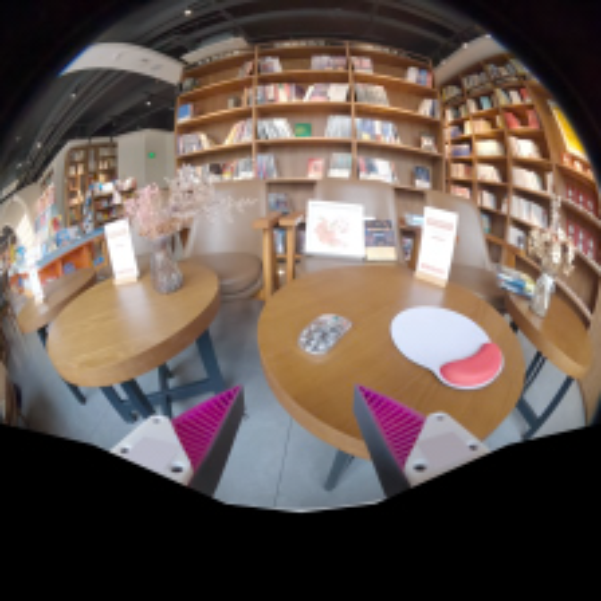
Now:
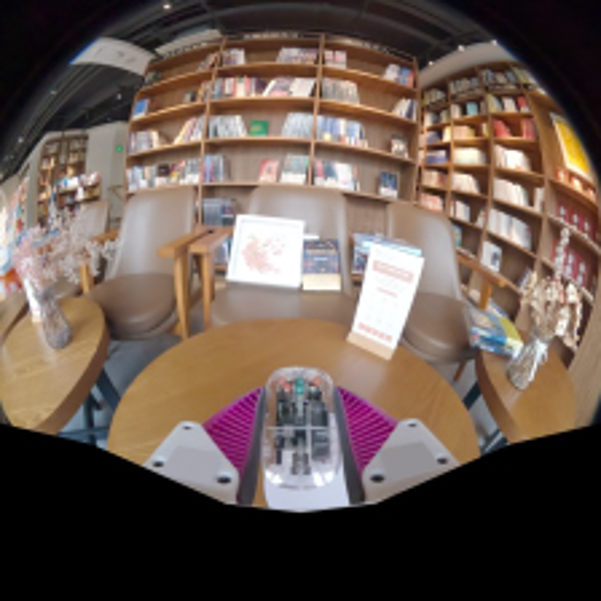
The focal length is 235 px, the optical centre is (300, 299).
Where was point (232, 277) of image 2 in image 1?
[308, 250]
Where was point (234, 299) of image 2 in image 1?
[313, 266]
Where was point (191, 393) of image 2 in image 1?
[321, 299]
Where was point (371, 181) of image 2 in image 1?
[407, 174]
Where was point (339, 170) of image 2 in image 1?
[379, 165]
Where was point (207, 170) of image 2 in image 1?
[261, 168]
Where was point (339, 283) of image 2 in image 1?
[395, 254]
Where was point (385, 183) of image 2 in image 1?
[419, 176]
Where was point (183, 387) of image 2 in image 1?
[313, 297]
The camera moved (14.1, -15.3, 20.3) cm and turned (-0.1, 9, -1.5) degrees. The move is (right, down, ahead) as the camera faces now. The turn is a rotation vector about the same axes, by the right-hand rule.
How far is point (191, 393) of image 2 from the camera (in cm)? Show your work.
Same point in image 1: (321, 299)
Lens distortion: too large to triangulate
Estimated depth ≈ 33.3 cm
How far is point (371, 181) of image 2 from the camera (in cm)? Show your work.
Same point in image 1: (407, 174)
Lens distortion: too large to triangulate
Estimated depth ≈ 190.5 cm
